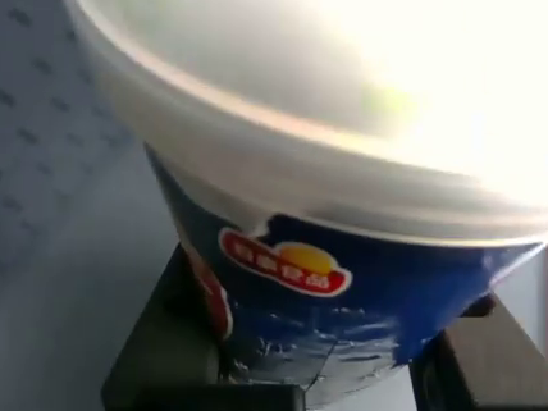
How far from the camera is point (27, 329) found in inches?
8.37

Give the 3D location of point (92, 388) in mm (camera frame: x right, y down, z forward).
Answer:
(-86, 87, 199)

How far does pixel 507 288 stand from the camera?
0.775 ft

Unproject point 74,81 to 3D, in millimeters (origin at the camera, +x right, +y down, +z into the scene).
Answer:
(-109, -68, 230)

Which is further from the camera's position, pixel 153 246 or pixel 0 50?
pixel 153 246

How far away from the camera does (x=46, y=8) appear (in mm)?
197

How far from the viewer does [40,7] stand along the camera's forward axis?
19.3 cm

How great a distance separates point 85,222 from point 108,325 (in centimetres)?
6.6

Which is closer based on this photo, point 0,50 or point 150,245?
point 0,50

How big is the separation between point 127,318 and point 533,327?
0.712ft

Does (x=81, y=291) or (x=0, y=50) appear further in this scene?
(x=81, y=291)

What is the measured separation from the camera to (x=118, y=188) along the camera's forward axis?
262mm

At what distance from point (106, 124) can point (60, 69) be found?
53 mm

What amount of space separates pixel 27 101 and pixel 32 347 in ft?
0.398

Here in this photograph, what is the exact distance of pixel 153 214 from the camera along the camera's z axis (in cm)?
25.2

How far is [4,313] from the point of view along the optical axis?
0.216 m

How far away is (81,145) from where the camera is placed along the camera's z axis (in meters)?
0.250

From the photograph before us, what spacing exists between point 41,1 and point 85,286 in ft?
0.464

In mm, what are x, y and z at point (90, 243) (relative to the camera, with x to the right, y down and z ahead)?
(-105, 22, 239)

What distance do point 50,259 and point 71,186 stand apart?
4.5cm

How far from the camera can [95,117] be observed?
25.6cm
